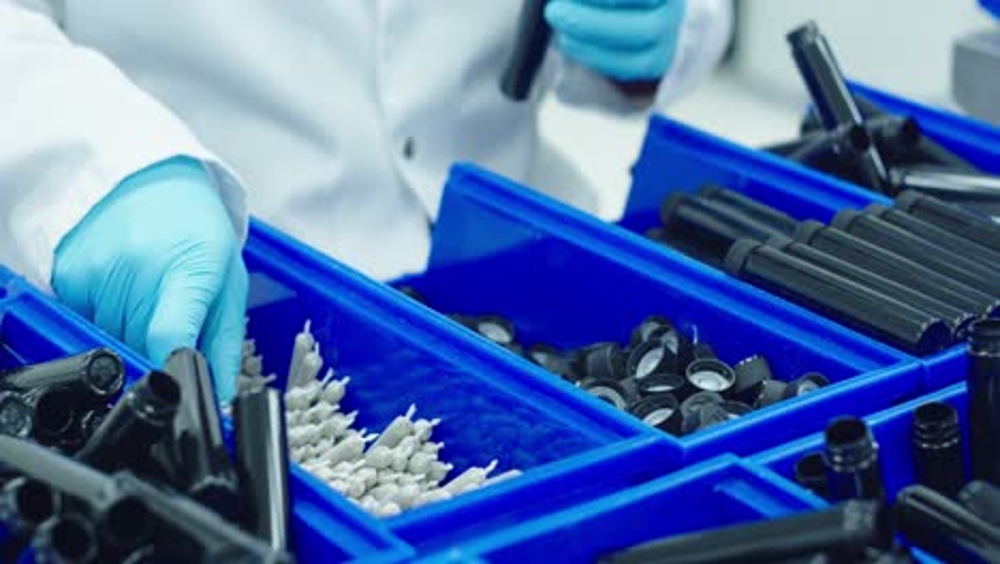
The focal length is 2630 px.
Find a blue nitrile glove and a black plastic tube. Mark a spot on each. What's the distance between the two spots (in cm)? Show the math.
Blue nitrile glove: pixel (161, 268), depth ≈ 156.6 cm
Black plastic tube: pixel (838, 298), depth ≈ 159.2 cm
Offset in the image plane ≈ 40.8 cm
Depth offset = 159.2 − 156.6 = 2.6 cm
Total distance = √(offset in the image plane² + depth offset²) = √(40.8² + 2.6²) = 40.9 cm
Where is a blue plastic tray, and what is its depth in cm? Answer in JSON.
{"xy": [629, 287], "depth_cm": 168.8}
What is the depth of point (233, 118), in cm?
187.6
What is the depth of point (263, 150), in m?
1.884
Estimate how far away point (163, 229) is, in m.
1.572
